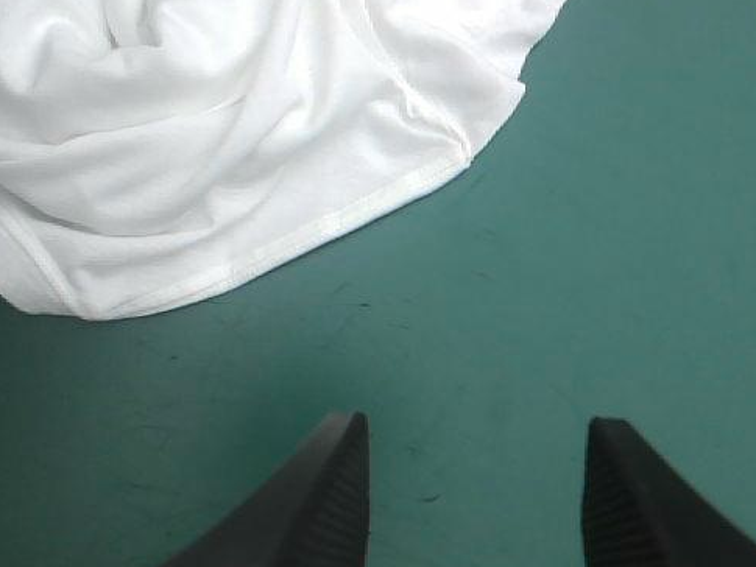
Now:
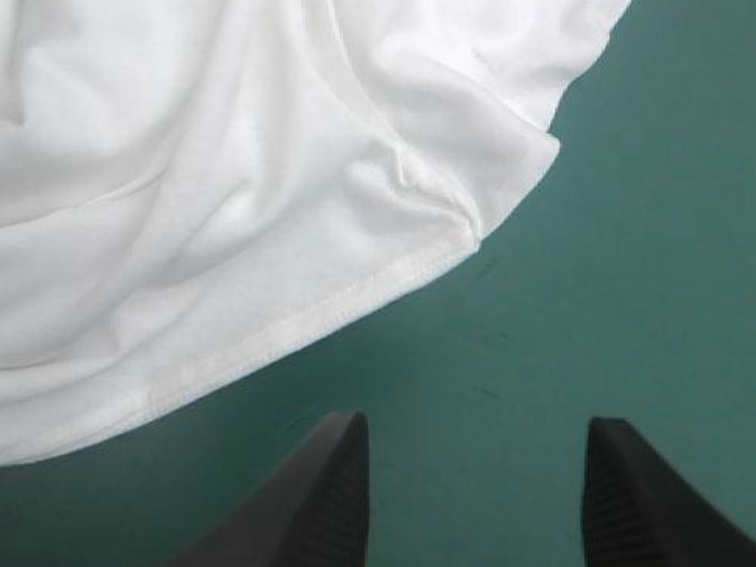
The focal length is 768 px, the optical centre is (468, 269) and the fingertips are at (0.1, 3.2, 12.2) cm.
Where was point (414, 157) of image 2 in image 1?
[418, 96]
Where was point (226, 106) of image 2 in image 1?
[287, 49]
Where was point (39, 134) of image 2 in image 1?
[169, 56]
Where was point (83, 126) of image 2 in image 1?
[195, 54]
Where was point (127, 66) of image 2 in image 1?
[222, 17]
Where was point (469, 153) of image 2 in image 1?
[458, 94]
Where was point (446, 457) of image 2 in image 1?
[453, 322]
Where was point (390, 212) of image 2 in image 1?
[402, 137]
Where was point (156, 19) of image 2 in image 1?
out of view
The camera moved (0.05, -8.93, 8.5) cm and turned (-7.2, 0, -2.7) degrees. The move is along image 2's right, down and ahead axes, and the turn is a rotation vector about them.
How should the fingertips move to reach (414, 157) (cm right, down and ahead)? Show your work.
Same point in image 1: (418, 96)
Lens distortion: small
Without the rotation = (418, 96) rotated by (7.2, 0, 2.7) degrees = (427, -11)
Disparity in y = -11 - 157 = -168 px
Pixels from centre = -11 - 269 = -280 px
Depth = (focal length · move down - pixels from centre · move ahead) / disparity = (768 · (-8.93) - (-280) · 8.5) / (-168) = (-6858.24 - (-2380)) / (-168) = -4478.24 / (-168) = 26.7 cm
Right of the camera = (x - centre x) · depth / focal length = (414 - 468) · 26.7 / 768 = -1.9 cm
Down from the camera = (y - centre y) · depth / focal length = (157 - 269) · 26.7 / 768 = -3.9 cm
From the fingertips = (right, down, depth) - fingertips = (-1.9, -3.9, 26.7) - (0.1, 3.2, 12.2) = (-2.0, -7.1, 14.5) cm
Between the fingers? no
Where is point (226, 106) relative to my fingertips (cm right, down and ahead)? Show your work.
Same point in image 1: (287, 49)
Lens distortion: small
Without the rotation = (287, 49) rotated by (7.2, 0, 2.7) degrees = (292, -69)
Disparity in y = -69 - 106 = -175 px
Pixels from centre = -69 - 269 = -338 px
Depth = (focal length · move down - pixels from centre · move ahead) / disparity = (768 · (-8.93) - (-338) · 8.5) / (-175) = (-6858.24 - (-2873)) / (-175) = -3985.24 / (-175) = 22.8 cm
Right of the camera = (x - centre x) · depth / focal length = (226 - 468) · 22.8 / 768 = -7.2 cm
Down from the camera = (y - centre y) · depth / focal length = (106 - 269) · 22.8 / 768 = -4.8 cm
From the fingertips = (right, down, depth) - fingertips = (-7.2, -4.8, 22.8) - (0.1, 3.2, 12.2) = (-7.3, -8.0, 10.6) cm
Between the fingers? no
